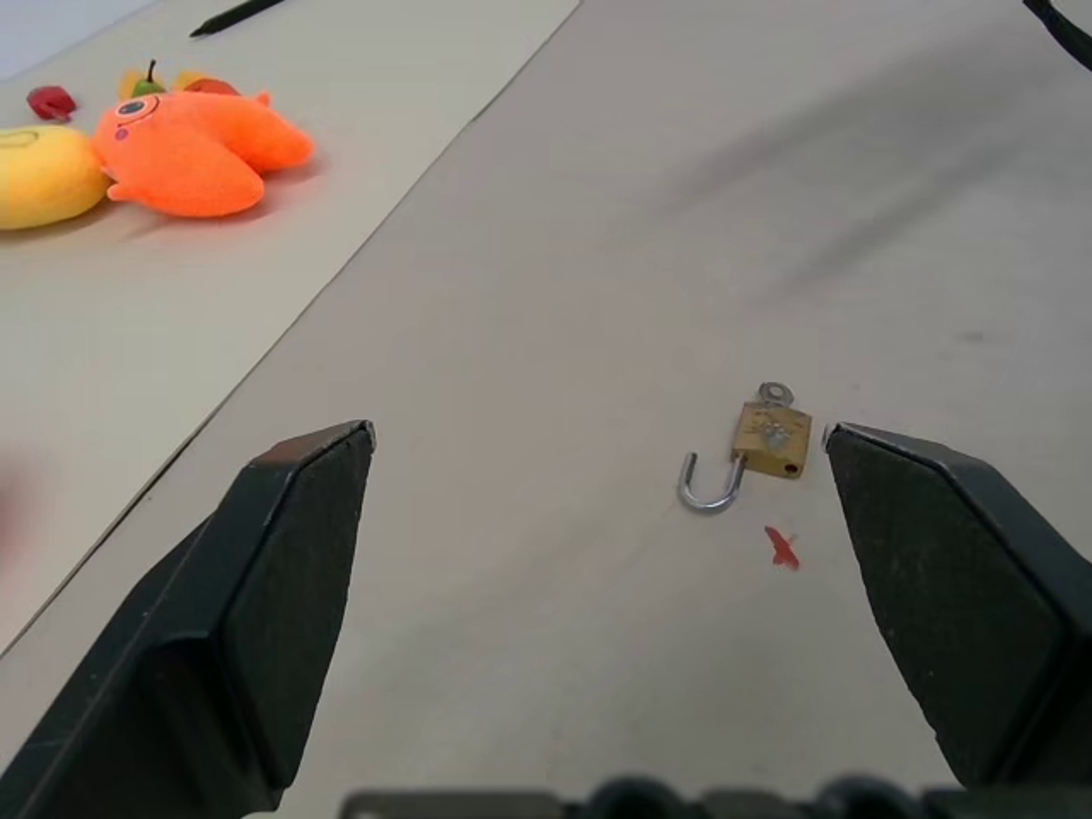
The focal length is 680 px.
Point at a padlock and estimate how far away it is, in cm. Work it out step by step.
Pixel: (772, 430)
Edges: (739, 421), (809, 437)
Apparent span = √((809 - 739)² + (437 - 421)²) = 72 px
Real span ≈ 2.4 cm
Distance = focal length × real span / apparent span = 680 × 2.4 / 72 = 22.7 cm
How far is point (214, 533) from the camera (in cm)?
6.7
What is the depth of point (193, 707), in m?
0.060
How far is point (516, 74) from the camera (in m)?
0.457
